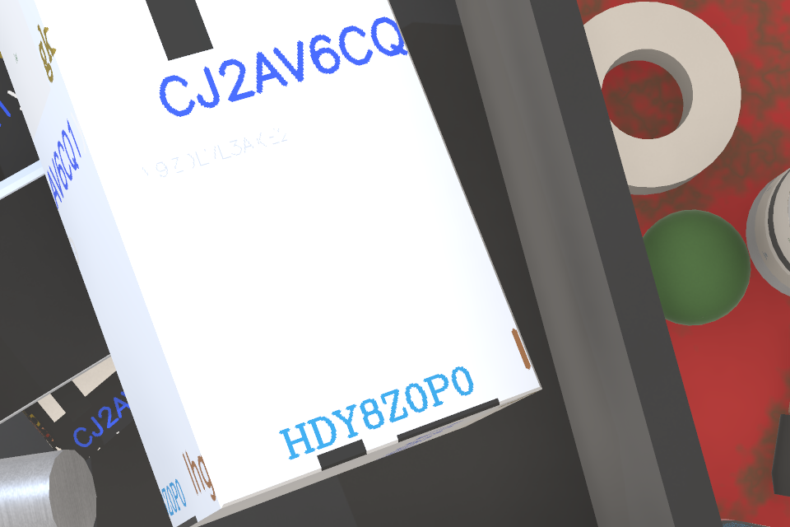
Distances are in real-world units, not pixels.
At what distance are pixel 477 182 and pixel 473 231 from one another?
141mm

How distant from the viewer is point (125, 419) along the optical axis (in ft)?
1.944

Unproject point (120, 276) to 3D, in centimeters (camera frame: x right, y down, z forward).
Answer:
(-7.4, 0.3, 48.9)

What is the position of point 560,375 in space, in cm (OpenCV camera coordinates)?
(5.7, 3.9, 62.5)

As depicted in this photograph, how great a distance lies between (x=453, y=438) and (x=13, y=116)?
18.9 cm

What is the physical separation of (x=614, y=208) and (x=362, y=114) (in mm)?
77

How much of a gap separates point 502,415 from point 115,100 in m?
0.212

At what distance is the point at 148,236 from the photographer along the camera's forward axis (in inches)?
18.73

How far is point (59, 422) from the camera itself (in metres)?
0.583

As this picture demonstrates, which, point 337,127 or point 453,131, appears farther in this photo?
point 453,131

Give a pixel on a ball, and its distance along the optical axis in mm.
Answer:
(697, 266), 603 mm

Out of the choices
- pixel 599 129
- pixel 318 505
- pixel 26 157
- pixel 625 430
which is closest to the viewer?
pixel 599 129

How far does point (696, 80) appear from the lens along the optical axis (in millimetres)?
631

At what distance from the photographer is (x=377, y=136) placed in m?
0.502

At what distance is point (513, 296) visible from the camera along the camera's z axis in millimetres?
638

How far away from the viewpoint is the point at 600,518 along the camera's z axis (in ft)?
2.029

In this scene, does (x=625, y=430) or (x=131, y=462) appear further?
(x=131, y=462)

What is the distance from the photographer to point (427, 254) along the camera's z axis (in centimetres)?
49.8
